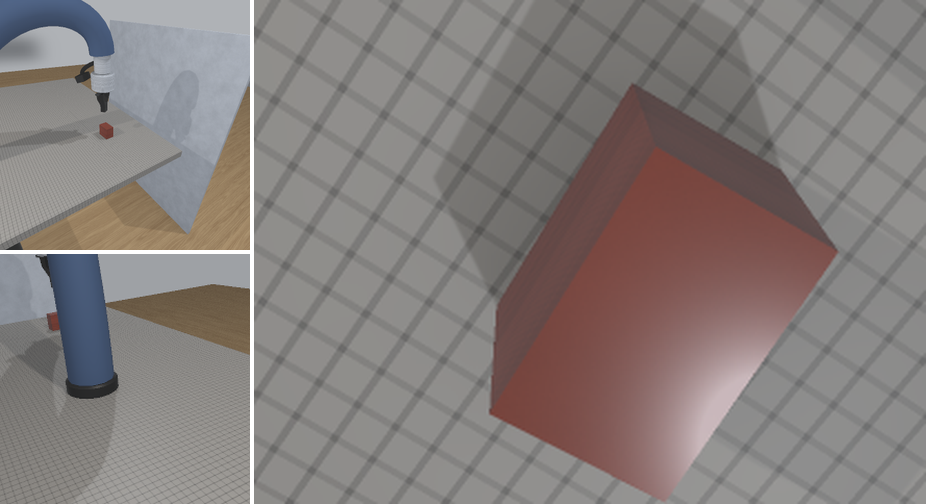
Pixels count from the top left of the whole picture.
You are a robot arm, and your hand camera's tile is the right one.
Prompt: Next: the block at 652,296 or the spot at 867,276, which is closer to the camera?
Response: the block at 652,296

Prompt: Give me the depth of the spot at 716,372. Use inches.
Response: about 7.6 in

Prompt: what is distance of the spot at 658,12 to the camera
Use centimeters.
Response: about 21.9 cm

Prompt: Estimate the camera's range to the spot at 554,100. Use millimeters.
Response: about 223 mm

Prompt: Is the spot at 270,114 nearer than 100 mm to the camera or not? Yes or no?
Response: no

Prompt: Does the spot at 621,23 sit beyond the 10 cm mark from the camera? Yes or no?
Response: yes

